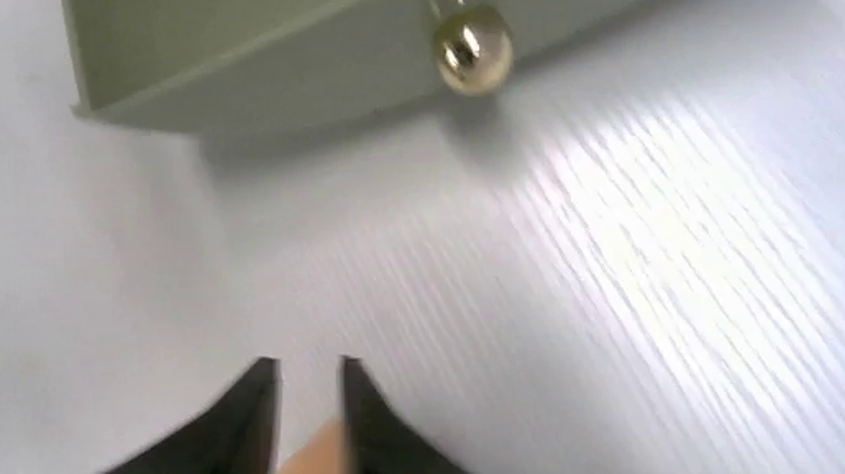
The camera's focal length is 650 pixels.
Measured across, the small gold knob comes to 0.8 inches.
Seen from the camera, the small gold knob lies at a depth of 6.9 inches.
